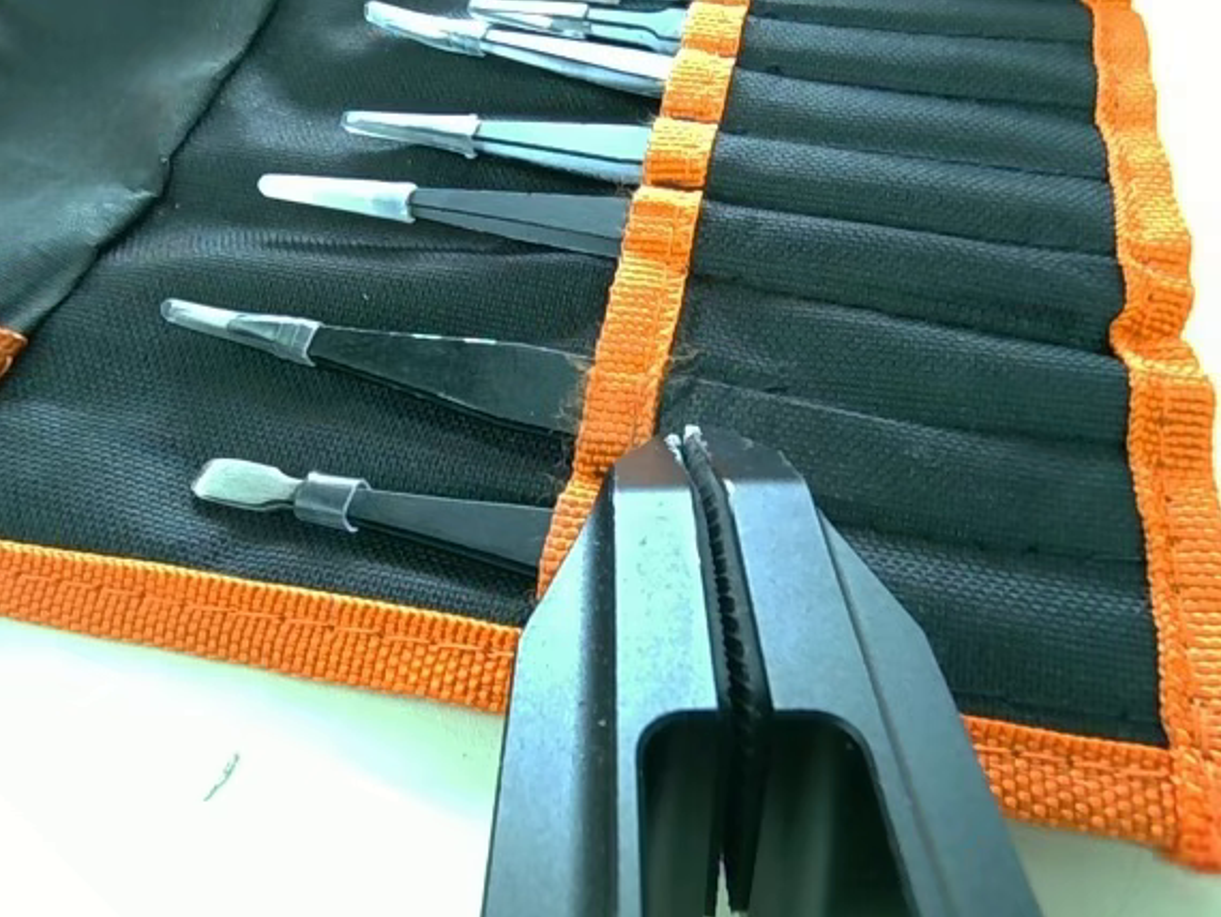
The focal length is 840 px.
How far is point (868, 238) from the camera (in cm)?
12.2
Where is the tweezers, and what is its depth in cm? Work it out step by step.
Location: (545, 219)
Opposite edges: (318, 207), (622, 227)
Size in the image = sqrt((622 - 318)^2 + (227 - 207)^2) = 305 px
Physical size ≈ 5.1 cm
Depth = focal length * physical size / size in the image = 840 * 5.1 / 305 = 14.0 cm
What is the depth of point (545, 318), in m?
0.121
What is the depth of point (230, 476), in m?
0.109
